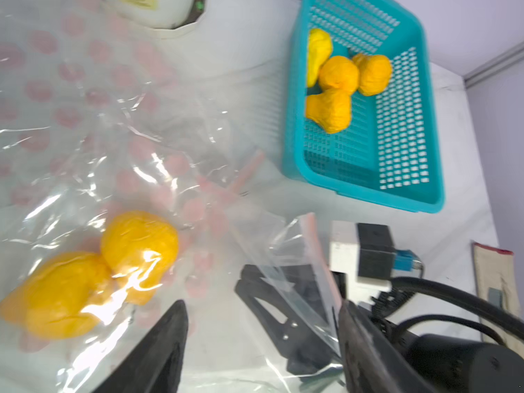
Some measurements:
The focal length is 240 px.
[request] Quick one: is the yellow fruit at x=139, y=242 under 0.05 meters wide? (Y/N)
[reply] N.
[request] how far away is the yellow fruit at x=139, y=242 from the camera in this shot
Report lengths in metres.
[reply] 0.230 meters.
